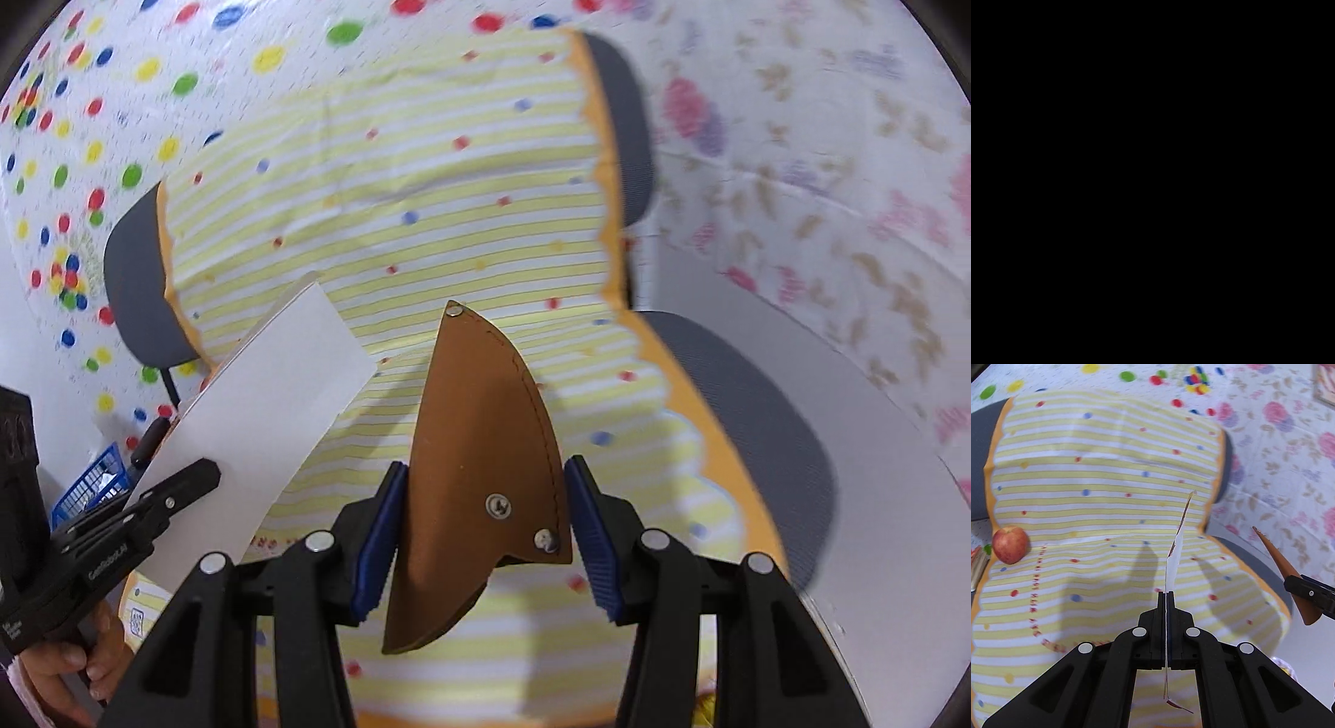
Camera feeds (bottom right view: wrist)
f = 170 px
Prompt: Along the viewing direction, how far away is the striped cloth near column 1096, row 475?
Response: 31.3 centimeters.

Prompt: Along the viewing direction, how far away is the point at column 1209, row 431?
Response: 39.0 centimeters.

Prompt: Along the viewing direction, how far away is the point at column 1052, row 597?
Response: 21.0 centimeters.

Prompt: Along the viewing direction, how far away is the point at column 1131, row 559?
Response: 32.8 centimeters.

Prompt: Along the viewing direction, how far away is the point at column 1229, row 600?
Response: 27.8 centimeters.

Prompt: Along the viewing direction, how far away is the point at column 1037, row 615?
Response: 18.1 centimeters.

